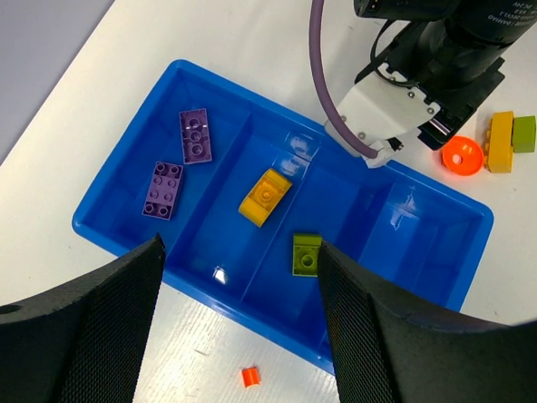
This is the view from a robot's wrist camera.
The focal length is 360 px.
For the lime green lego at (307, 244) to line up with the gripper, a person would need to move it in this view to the left.
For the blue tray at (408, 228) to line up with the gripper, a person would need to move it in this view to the left.
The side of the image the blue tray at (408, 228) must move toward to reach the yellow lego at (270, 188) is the left.
